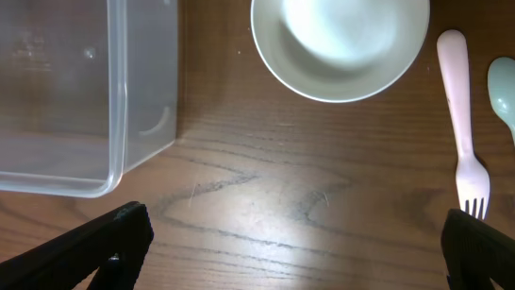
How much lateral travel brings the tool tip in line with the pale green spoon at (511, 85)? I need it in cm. Close to 16.9 centimetres to the right.
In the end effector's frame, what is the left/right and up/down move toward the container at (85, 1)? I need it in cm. To center the container at (85, 1) on the tool axis, the gripper moves 18.6 centimetres to the left and 5.4 centimetres up.
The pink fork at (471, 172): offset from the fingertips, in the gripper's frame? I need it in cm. The hand-frame displacement from the fingertips to the pink fork at (471, 172) is 14.6 centimetres to the right, 7.2 centimetres down and 13.7 centimetres forward.
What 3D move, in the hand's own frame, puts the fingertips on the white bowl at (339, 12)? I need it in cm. It's 3.7 centimetres to the right, 4.6 centimetres up and 18.9 centimetres forward.
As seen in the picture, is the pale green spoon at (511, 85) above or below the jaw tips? The pale green spoon at (511, 85) appears above the jaw tips in the picture.
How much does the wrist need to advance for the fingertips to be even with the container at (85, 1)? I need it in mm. The container at (85, 1) is 217 millimetres ahead.
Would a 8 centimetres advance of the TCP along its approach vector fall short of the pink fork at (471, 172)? Yes
